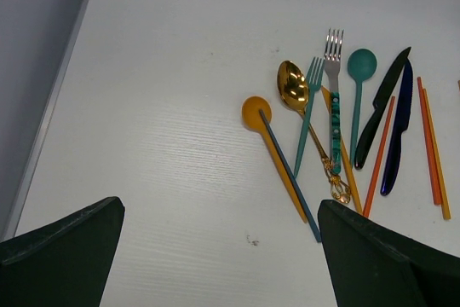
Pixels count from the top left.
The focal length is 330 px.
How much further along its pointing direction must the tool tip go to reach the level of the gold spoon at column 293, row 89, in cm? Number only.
27.9
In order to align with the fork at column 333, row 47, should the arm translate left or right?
right
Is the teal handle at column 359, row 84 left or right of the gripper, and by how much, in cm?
18.3 to the right
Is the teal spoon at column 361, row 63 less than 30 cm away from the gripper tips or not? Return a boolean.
false
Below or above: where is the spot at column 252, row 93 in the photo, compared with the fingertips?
above
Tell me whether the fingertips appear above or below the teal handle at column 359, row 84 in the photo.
below
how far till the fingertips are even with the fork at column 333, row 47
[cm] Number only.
36.4
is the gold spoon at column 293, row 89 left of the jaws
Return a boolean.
false
